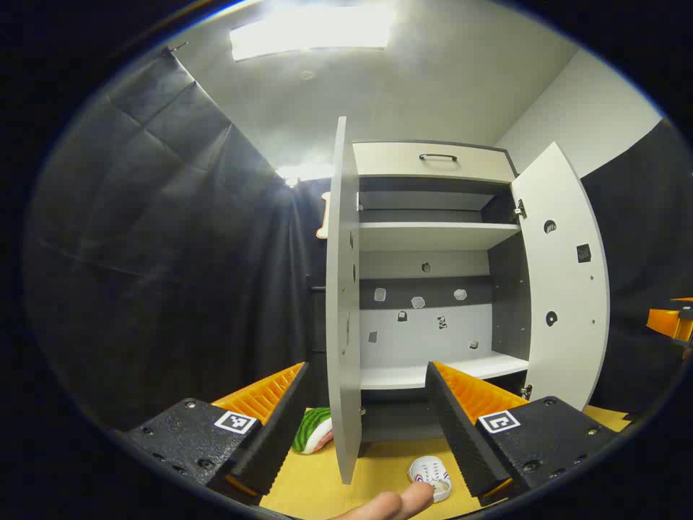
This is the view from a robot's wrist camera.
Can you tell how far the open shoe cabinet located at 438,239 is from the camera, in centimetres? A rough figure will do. Along the camera's viewing axis, the open shoe cabinet located at 438,239 is 63 cm out.
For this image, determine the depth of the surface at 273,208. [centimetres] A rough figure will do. From the viewpoint of this photo, the surface at 273,208 is 107 cm away.
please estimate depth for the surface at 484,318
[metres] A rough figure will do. The range from the camera to the surface at 484,318 is 0.70 m.
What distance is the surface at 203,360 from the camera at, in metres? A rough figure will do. Measured from the camera, the surface at 203,360 is 0.58 m away.
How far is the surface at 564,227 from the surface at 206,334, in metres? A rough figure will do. The real-world distance between the surface at 564,227 and the surface at 206,334 is approximately 1.02 m.
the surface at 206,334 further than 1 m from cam No.
